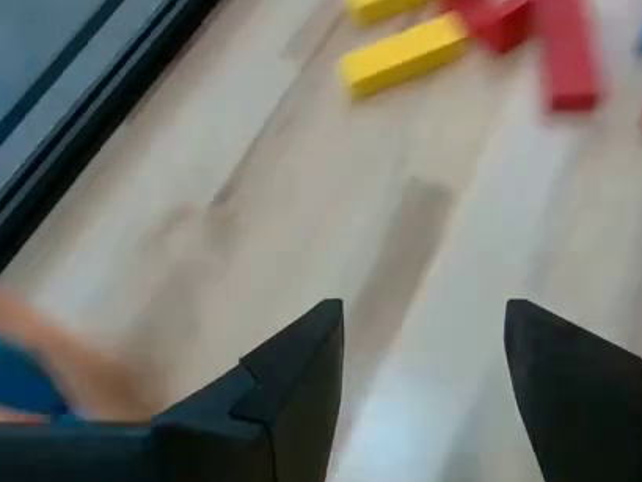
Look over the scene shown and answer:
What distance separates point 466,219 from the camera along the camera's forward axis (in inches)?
10.24

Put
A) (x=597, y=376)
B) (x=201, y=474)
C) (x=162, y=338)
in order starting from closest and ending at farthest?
(x=201, y=474) < (x=597, y=376) < (x=162, y=338)

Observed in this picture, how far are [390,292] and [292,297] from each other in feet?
0.17

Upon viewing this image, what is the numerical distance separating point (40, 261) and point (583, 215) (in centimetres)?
30.6

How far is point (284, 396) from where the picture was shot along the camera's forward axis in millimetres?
65

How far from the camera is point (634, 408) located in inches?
2.31

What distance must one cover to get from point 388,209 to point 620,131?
0.443 feet

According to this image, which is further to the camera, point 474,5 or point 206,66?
point 206,66

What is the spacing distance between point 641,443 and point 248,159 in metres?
0.28

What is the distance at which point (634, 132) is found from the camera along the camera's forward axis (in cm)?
25.7

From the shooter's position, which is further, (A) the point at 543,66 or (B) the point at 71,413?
(A) the point at 543,66

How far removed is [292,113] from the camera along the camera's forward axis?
12.63 inches

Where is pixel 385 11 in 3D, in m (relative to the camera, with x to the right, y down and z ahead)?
(0.043, -0.152, 0.333)

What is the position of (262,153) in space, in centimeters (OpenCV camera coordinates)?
(-3.4, -5.3, 31.3)

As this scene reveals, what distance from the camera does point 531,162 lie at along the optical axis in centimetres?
26.5

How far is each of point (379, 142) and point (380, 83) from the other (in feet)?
0.13

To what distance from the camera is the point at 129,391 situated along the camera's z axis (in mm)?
265

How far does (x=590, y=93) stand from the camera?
0.26 m

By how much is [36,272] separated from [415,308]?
0.724 feet

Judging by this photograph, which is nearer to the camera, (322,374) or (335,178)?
(322,374)

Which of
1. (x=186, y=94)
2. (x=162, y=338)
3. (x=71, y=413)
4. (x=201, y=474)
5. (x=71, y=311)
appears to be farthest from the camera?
(x=186, y=94)

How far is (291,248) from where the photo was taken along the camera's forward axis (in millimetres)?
278

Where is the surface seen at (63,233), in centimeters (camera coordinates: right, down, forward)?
(-15.2, -0.5, 32.3)
